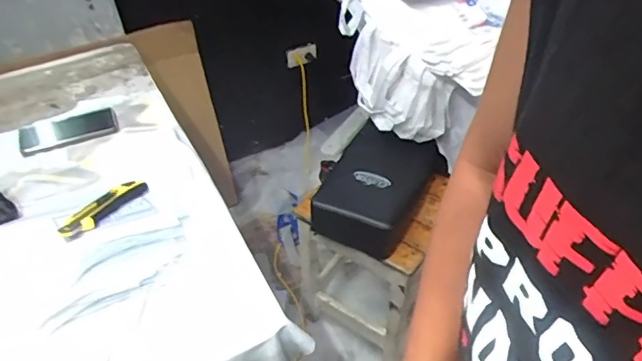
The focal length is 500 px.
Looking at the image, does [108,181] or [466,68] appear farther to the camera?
[466,68]

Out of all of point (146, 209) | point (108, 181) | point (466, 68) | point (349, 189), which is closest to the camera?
point (146, 209)

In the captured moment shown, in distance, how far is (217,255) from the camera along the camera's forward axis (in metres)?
0.708

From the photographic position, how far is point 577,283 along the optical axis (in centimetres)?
22.5

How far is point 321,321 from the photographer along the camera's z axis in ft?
4.823

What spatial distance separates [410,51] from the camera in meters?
1.041

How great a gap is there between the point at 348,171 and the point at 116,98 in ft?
1.689

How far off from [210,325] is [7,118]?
64.9 centimetres

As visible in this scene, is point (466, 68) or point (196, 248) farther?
point (466, 68)

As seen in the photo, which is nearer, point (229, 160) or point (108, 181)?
point (108, 181)

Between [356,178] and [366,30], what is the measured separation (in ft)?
1.102

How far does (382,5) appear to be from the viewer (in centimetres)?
114.4

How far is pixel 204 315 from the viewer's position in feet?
2.104

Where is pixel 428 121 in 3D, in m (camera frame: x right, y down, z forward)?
(0.240, -0.131, 1.128)

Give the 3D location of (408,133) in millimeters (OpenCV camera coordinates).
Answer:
(202, -110, 1167)

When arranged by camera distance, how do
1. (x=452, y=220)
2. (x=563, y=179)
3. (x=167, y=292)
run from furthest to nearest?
(x=167, y=292)
(x=452, y=220)
(x=563, y=179)

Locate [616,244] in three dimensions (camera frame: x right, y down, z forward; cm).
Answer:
(11.8, 2.5, 20.2)

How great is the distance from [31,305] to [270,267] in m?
1.014

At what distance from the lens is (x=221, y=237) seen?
72.6cm

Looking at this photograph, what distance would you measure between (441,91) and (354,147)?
0.264 m

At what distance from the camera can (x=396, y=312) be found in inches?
47.71

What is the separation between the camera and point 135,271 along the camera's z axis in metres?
0.653

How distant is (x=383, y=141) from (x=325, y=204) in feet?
0.768
